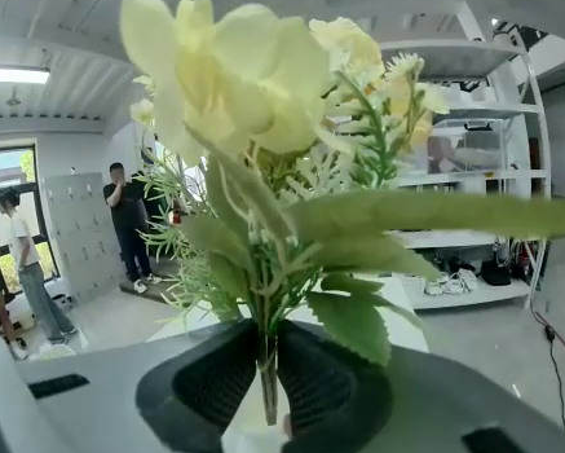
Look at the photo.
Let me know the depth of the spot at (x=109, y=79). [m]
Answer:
~1.553 meters
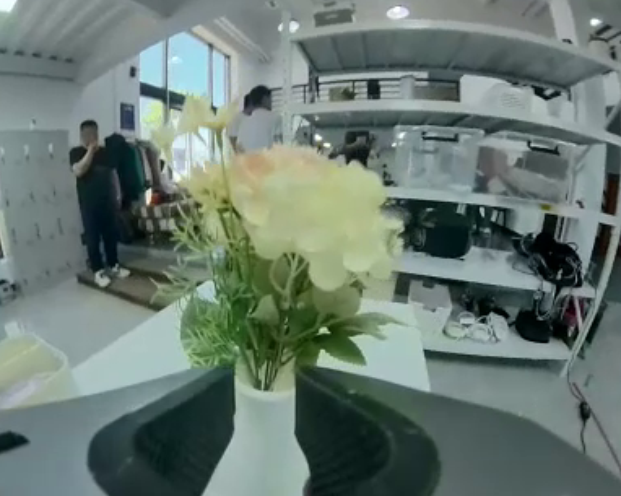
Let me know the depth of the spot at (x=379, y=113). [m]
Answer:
~1.172 meters
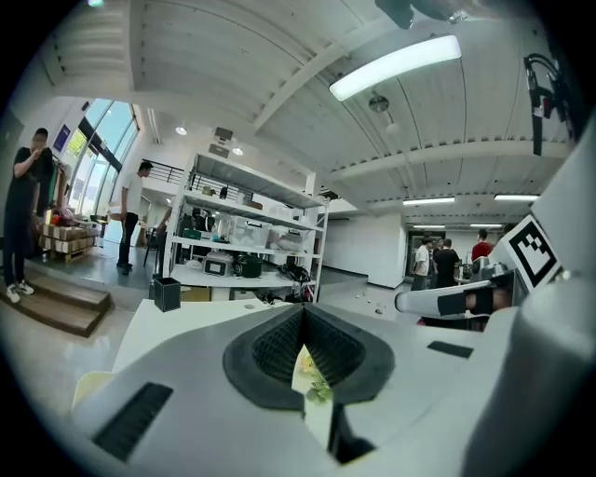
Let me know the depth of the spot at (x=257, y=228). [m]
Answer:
~1.430 meters
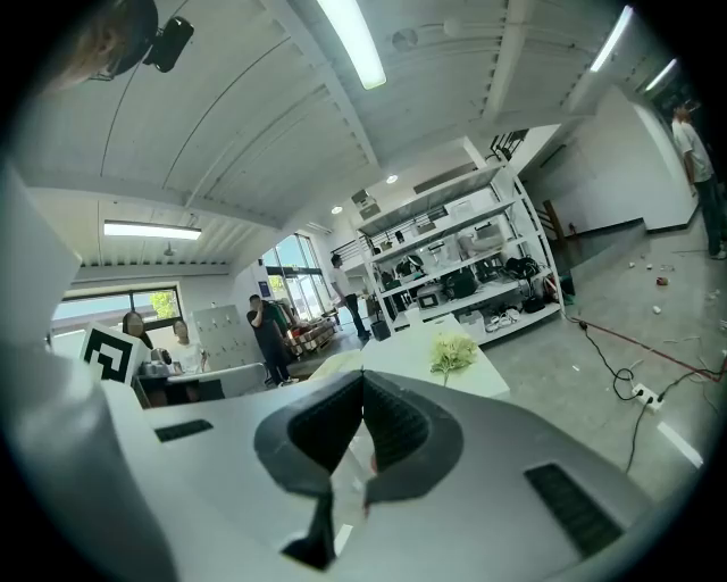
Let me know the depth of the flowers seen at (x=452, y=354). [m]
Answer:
~0.473 meters
